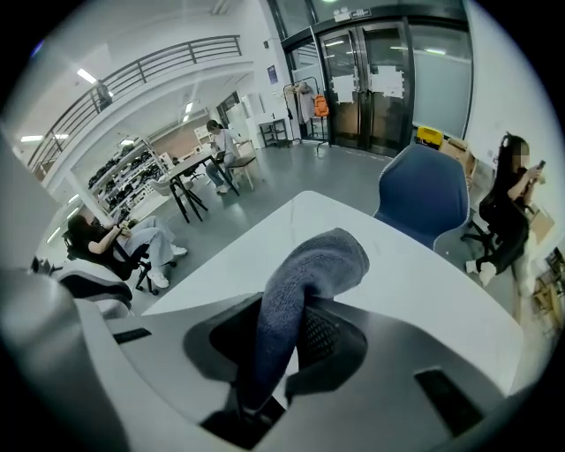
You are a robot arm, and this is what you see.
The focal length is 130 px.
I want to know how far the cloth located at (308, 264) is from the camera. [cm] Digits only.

8.2

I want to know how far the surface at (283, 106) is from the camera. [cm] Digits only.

260.4

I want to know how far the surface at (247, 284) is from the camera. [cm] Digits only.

21.6

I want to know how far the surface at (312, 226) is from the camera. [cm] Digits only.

26.8

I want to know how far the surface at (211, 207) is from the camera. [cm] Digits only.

197.6

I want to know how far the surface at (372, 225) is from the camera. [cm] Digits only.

23.3

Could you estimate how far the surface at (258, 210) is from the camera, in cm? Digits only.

165.0

